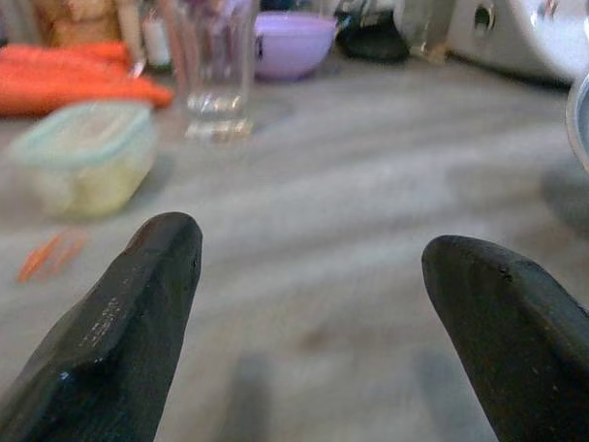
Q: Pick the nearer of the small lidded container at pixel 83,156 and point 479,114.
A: the small lidded container at pixel 83,156
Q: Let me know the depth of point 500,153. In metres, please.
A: 0.315 metres
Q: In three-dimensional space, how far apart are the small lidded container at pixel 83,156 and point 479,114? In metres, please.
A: 0.355 metres
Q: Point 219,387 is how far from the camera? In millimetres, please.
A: 147 millimetres
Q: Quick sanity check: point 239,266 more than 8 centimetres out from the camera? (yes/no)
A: yes
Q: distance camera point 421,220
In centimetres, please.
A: 23.7 centimetres
